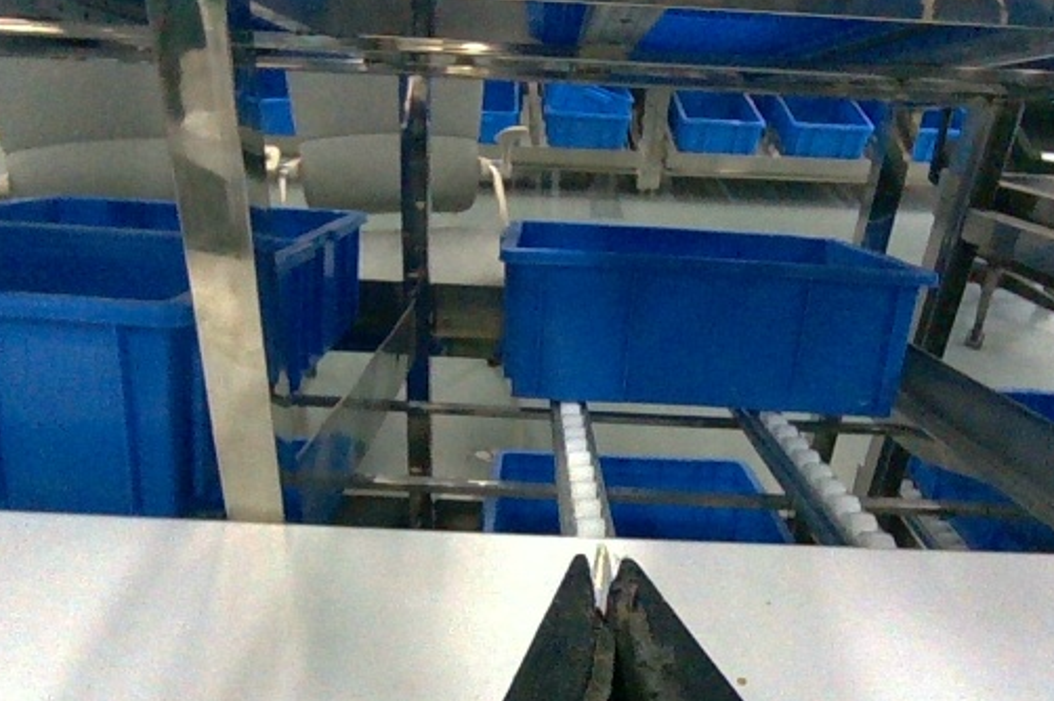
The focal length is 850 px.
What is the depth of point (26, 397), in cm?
56.8
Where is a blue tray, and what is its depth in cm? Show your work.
Position in the image: (620, 311)
Edge pixels: (507, 308), (908, 328)
Size in pixels = √((908 − 507)² + (328 − 308)²) = 401 px
True size ≈ 43.3 cm
Depth = focal length × true size ÷ size in pixels = 850 × 43.3 ÷ 401 = 91.8 cm
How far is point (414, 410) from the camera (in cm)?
103.2
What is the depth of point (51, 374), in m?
0.56
